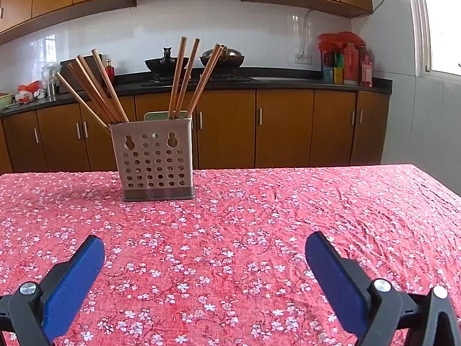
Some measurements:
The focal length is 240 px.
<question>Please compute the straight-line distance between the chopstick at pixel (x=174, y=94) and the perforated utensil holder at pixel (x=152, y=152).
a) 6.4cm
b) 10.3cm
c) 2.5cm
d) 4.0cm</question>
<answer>b</answer>
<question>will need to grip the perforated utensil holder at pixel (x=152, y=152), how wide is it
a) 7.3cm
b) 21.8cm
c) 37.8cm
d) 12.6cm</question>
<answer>d</answer>
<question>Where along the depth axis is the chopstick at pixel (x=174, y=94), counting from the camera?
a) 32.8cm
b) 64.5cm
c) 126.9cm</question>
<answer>a</answer>
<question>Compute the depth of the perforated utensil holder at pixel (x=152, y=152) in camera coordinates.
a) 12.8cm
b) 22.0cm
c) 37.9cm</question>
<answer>c</answer>
